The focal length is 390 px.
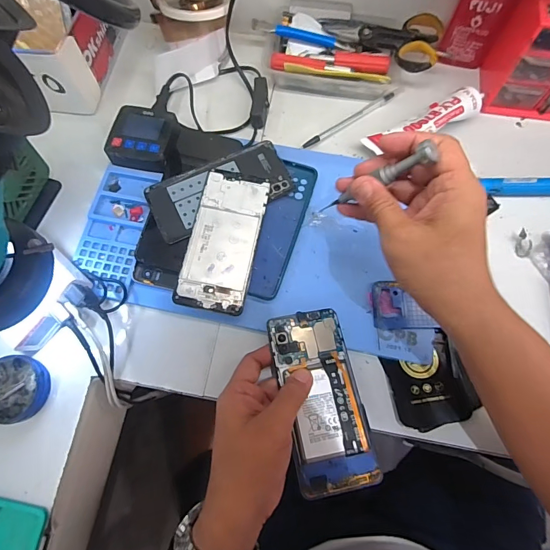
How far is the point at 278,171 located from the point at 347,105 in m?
0.136

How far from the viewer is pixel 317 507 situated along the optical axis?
0.555 m

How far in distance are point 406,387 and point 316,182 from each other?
23.5 cm

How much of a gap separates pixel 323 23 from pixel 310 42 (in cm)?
3.4

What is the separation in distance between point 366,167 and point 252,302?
6.74 inches

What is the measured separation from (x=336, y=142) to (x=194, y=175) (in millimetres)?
176

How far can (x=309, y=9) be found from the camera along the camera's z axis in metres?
0.492

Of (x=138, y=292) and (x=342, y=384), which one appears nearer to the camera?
(x=342, y=384)

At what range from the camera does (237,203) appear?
16.53 inches

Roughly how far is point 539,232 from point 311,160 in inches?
10.14

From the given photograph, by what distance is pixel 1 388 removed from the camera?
38.3cm

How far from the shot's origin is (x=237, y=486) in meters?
0.294

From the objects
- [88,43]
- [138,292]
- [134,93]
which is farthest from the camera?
[134,93]

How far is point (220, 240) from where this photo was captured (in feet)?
1.332

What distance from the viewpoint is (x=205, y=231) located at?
40.8 cm

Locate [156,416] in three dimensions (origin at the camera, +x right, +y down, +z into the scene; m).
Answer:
(-0.349, 0.414, 1.141)

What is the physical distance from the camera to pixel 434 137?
0.291m

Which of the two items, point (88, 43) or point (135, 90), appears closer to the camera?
point (88, 43)

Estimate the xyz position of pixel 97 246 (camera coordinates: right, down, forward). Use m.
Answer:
(-0.193, -0.031, 0.418)

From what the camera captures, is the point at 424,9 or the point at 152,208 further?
the point at 424,9

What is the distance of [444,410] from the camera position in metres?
0.368

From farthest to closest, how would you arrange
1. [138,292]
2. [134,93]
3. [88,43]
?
[134,93] > [88,43] > [138,292]

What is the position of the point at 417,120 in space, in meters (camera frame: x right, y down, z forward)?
(0.161, -0.176, 0.444)
